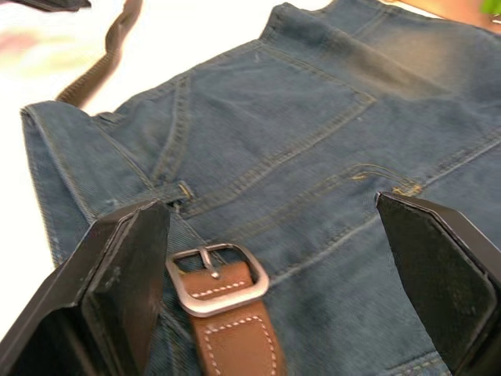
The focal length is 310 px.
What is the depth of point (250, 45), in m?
0.339
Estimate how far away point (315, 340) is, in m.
0.137
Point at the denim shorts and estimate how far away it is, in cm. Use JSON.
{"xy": [270, 145], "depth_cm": 23.3}
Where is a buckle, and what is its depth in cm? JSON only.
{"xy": [200, 309], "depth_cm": 11.9}
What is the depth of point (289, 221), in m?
0.184
